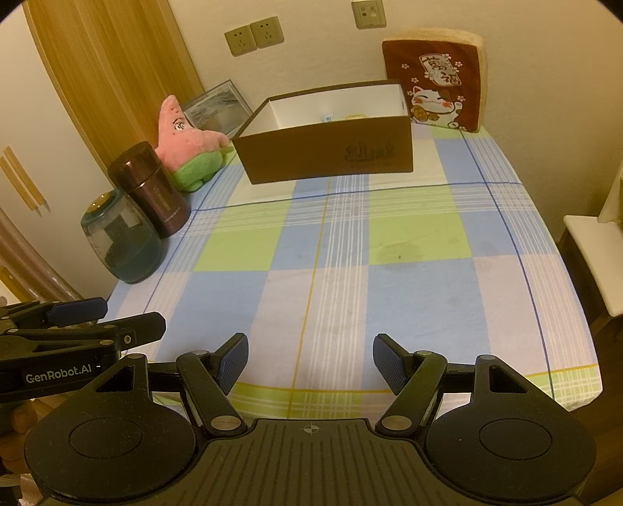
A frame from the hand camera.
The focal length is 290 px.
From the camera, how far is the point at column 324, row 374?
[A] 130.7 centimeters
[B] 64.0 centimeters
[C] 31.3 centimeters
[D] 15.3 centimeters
C
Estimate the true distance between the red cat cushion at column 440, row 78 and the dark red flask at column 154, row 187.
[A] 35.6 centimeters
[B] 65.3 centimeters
B
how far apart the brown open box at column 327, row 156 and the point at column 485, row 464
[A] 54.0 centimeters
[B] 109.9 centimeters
A
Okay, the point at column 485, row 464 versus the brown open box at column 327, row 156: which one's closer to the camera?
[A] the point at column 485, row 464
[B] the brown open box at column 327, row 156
A
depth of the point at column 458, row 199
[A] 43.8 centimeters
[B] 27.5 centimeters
A
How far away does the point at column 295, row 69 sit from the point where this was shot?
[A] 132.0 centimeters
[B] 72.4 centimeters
B
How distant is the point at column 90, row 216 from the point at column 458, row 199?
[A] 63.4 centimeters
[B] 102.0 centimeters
A
